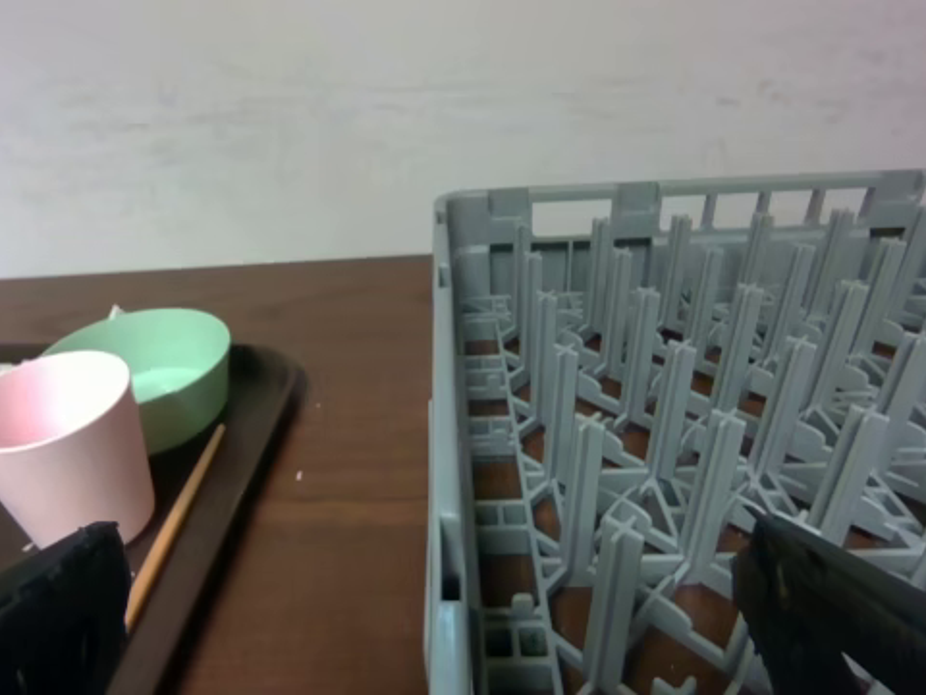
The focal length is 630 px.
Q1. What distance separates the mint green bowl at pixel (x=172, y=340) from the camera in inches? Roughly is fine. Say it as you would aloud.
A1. Seventeen inches

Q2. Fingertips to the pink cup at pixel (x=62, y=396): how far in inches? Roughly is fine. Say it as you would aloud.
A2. Eleven inches

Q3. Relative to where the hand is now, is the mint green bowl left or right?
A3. Left

